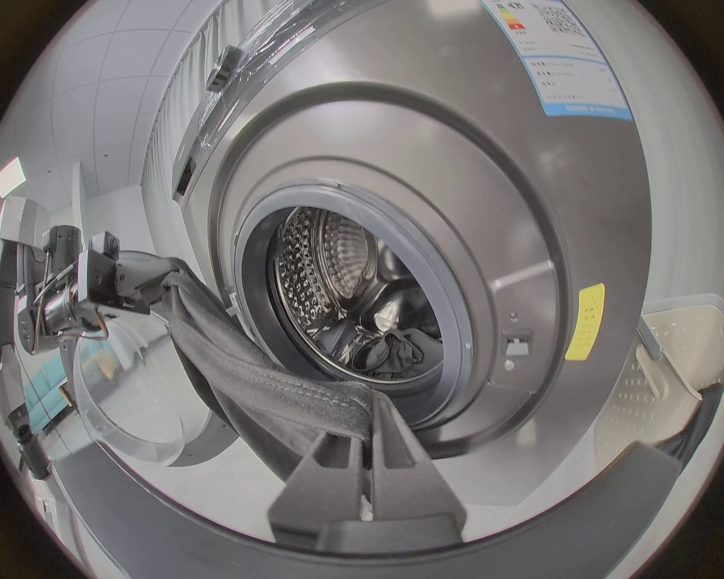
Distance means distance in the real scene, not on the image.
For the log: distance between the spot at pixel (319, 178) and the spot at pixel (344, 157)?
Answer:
26 mm
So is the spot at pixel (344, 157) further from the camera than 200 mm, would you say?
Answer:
No
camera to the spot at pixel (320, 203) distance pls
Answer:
144 mm
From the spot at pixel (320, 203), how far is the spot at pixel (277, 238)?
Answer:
153 mm
